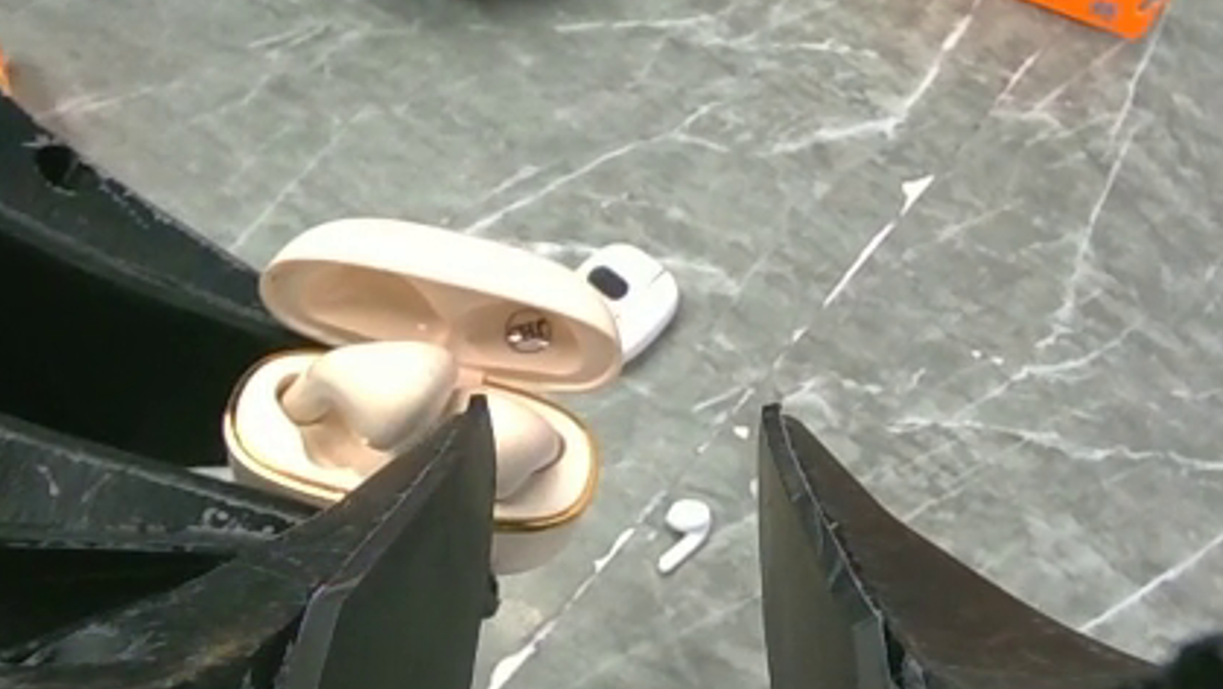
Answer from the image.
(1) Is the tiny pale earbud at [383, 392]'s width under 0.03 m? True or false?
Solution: True.
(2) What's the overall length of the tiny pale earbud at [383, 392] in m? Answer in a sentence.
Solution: Physically, the tiny pale earbud at [383, 392] is about 0.025 m in length.
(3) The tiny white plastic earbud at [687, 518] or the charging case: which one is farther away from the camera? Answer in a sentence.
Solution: Of the pair the tiny white plastic earbud at [687, 518] and the charging case, the one farther out is the tiny white plastic earbud.
